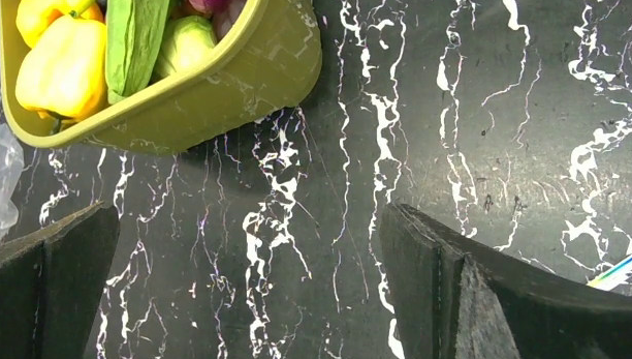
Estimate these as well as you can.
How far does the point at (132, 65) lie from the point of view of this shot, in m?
Estimated at 0.33 meters.
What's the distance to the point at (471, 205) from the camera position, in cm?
The point at (471, 205) sits about 38 centimeters away.
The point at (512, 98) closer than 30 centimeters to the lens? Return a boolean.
False
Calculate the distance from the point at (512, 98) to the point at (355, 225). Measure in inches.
Roughly 7 inches.
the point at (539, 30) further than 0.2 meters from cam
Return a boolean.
True
